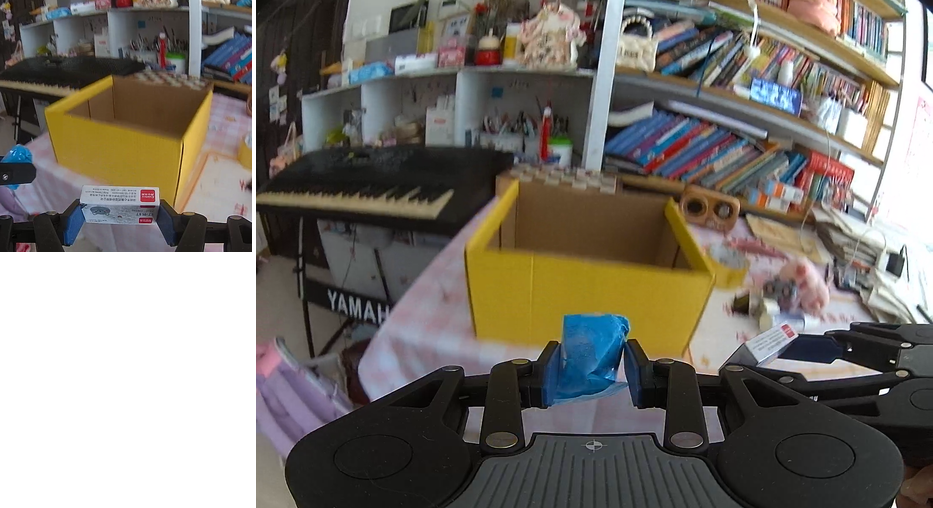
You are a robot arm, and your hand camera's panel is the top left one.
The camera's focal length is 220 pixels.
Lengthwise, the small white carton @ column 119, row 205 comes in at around 5 centimeters.
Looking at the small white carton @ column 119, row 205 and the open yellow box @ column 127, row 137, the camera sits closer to the small white carton.
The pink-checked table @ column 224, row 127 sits 50 centimeters from the camera.
